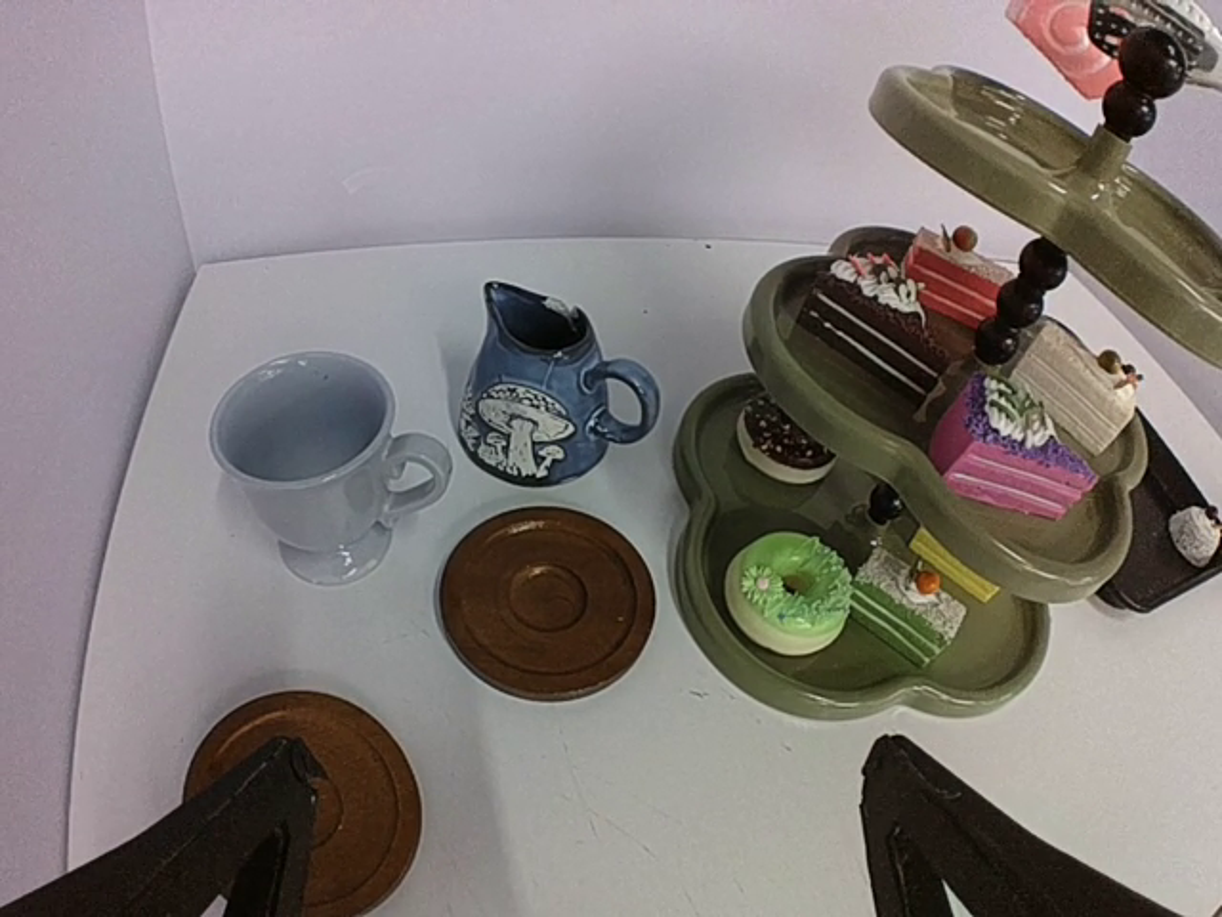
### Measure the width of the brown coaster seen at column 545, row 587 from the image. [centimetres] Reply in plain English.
Measured across, the brown coaster seen at column 545, row 587 comes to 10.7 cm.

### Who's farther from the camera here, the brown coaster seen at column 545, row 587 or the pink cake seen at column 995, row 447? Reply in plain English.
Between the brown coaster seen at column 545, row 587 and the pink cake seen at column 995, row 447, the more distant from the lens is the brown coaster.

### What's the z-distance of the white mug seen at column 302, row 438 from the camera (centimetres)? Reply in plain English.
In camera coordinates, the white mug seen at column 302, row 438 has a depth of 31.0 cm.

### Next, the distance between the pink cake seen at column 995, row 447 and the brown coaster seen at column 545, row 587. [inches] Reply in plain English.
Taking depth into account, the pink cake seen at column 995, row 447 and the brown coaster seen at column 545, row 587 are 8.8 in apart.

